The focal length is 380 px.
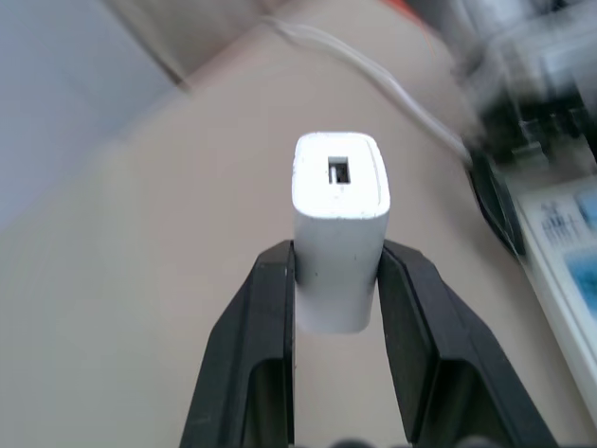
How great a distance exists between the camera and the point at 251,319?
0.221 feet

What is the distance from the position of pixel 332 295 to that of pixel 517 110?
15.2 centimetres

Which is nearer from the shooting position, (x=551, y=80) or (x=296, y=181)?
(x=296, y=181)

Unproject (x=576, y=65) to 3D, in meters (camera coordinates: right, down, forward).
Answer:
(0.124, -0.071, 0.164)

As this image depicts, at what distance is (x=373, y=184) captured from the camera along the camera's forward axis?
89 millimetres

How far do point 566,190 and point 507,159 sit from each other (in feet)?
0.122

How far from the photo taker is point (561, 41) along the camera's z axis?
0.546 ft

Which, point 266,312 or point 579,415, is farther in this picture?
point 579,415

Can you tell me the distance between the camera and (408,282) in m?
0.077

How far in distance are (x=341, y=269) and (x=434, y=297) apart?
0.026 meters

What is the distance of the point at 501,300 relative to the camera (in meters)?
0.237

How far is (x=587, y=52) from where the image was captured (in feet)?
0.534

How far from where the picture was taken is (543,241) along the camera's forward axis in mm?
211

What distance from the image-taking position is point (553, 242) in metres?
0.209

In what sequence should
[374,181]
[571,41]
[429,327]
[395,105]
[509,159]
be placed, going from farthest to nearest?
[395,105] > [509,159] > [571,41] > [374,181] > [429,327]

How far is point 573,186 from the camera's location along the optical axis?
0.214m

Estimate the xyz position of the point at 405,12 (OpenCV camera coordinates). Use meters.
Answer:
(0.123, -0.245, 0.427)

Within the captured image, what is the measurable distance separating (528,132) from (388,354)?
16.3cm

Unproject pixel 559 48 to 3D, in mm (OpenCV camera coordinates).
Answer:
(118, -79, 166)

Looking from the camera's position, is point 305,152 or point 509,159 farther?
point 509,159

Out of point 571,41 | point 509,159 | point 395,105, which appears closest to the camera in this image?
point 571,41

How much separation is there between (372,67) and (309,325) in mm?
366
